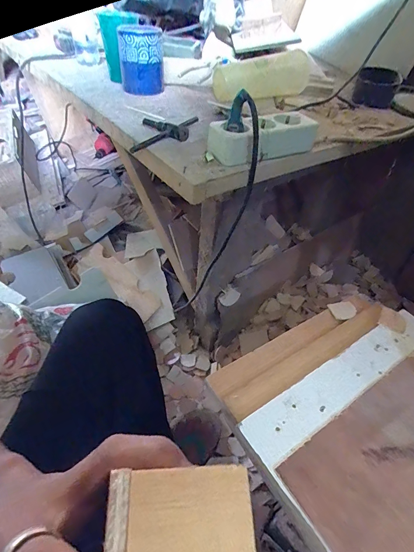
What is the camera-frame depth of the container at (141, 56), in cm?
63.0
